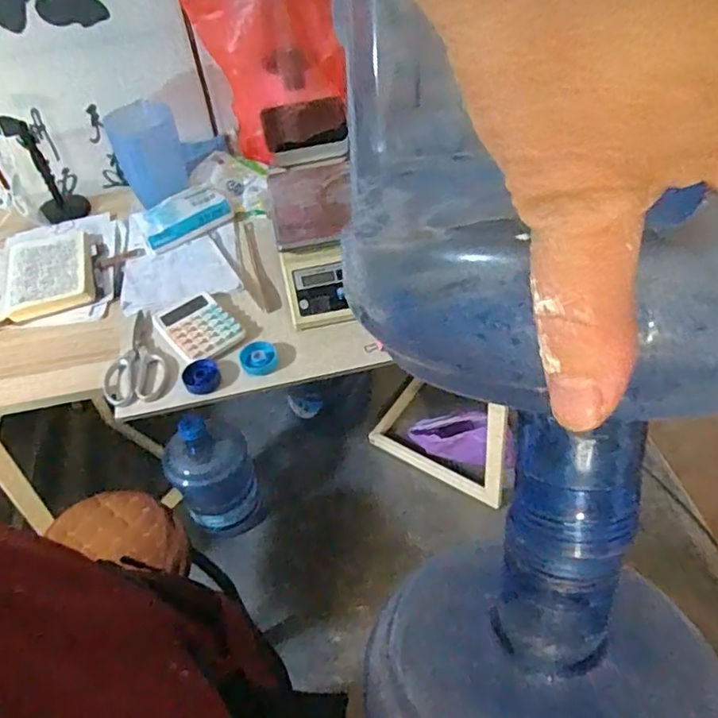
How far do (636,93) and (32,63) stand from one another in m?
1.521

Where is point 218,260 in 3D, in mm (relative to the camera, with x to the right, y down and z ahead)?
(-271, -190, 1143)

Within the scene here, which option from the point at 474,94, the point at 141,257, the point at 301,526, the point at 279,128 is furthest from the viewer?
the point at 301,526

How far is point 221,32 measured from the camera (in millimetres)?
1226

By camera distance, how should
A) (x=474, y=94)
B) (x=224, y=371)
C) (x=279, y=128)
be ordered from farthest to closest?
(x=279, y=128) → (x=224, y=371) → (x=474, y=94)

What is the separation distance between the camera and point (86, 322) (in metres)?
1.064

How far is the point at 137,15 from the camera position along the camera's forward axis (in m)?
1.287

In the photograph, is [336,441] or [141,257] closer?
[141,257]

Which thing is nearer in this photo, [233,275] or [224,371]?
[224,371]

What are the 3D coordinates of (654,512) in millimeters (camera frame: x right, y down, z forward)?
(774, 403, 1550)

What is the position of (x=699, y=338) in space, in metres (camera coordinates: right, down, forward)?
(0.083, -0.005, 0.144)

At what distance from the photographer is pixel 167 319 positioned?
3.317ft

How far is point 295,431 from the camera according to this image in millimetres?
1823

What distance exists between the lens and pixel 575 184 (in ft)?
0.395

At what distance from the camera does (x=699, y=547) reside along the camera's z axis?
1484mm

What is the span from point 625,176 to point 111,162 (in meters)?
1.570

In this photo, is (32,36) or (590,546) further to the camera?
(32,36)

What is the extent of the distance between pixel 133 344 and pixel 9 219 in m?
0.540

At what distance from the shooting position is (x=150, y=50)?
4.366 ft

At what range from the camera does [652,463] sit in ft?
5.340

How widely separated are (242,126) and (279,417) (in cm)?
87.1

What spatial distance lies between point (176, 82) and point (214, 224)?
42.9 cm
